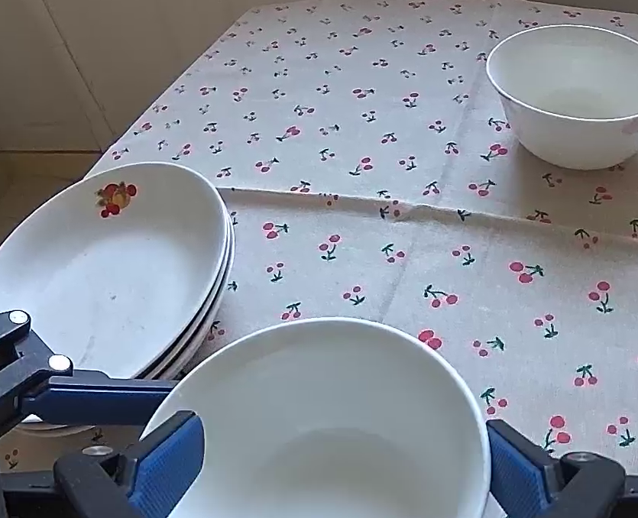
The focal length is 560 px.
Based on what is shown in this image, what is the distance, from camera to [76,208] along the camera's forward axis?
355mm

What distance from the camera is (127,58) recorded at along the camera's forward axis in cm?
106.3

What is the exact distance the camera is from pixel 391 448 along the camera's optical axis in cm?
15.3

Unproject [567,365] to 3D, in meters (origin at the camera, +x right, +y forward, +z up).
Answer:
(0.110, 0.233, -0.046)

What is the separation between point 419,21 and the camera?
479 mm

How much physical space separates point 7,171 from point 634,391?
1.801m

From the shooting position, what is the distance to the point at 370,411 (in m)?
0.159

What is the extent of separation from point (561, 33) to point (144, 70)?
3.070 feet

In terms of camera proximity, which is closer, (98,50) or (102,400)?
(102,400)

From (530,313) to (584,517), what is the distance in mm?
200

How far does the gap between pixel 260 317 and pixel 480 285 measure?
0.115 meters

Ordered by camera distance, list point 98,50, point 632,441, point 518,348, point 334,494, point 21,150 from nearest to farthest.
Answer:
point 334,494
point 632,441
point 518,348
point 98,50
point 21,150

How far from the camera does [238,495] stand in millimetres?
159

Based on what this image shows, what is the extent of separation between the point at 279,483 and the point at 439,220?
188 millimetres

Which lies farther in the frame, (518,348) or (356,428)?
(518,348)

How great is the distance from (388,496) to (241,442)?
0.047m

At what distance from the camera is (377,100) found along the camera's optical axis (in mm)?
406

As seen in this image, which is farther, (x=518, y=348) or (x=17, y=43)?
(x=17, y=43)

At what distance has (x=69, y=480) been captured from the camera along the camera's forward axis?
0.080 m

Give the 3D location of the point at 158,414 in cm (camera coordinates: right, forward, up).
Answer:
(-4.8, 16.1, -4.6)

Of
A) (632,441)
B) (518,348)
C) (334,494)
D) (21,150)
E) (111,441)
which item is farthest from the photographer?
(21,150)

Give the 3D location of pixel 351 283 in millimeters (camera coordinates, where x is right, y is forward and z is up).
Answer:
(17, 296, -12)

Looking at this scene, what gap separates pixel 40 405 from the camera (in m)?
0.162
